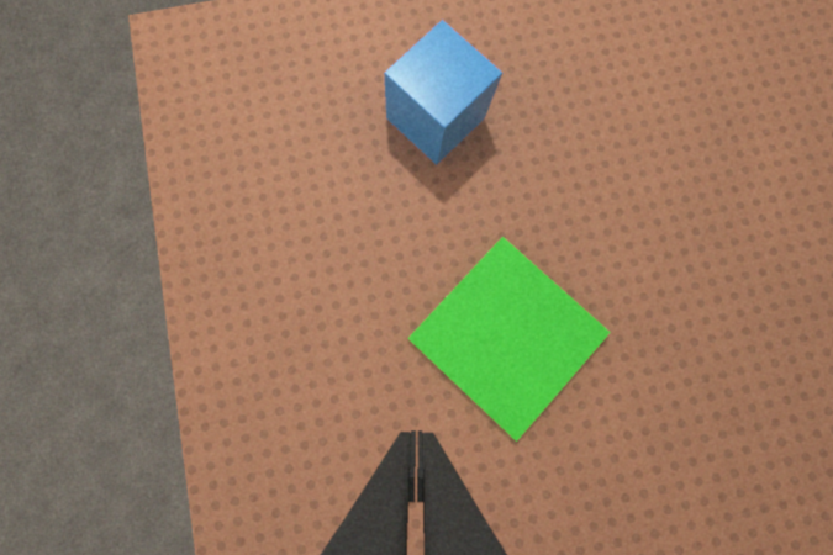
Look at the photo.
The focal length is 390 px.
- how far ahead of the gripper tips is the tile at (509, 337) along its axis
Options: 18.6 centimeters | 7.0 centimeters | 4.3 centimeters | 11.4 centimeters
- 11.4 centimeters
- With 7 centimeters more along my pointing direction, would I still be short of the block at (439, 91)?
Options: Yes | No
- Yes
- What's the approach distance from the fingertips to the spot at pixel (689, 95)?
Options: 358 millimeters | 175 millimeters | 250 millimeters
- 175 millimeters
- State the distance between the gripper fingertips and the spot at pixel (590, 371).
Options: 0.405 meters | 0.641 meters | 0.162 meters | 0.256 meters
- 0.162 meters
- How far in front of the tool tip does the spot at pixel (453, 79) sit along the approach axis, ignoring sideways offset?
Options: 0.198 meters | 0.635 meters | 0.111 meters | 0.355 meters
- 0.111 meters
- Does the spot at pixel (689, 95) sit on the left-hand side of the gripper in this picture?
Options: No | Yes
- No
